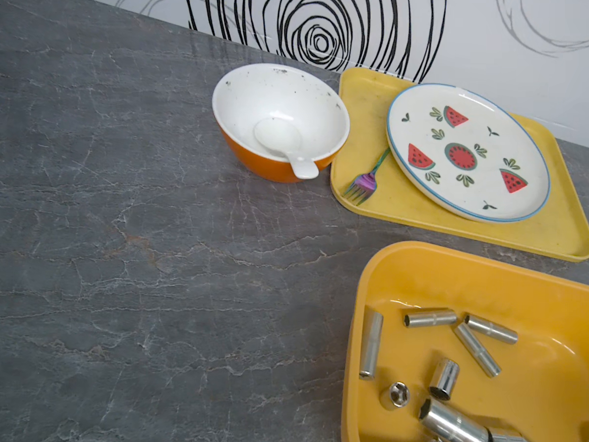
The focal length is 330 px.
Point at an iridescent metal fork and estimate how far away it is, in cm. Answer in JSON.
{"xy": [362, 187], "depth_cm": 33.1}
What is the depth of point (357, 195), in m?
0.324
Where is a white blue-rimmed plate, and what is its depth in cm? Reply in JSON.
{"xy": [467, 154], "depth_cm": 39.6}
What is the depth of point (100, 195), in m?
0.269
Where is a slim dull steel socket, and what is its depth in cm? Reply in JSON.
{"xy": [460, 329], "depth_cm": 28.0}
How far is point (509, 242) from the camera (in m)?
0.340
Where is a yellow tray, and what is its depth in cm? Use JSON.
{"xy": [588, 380], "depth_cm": 29.1}
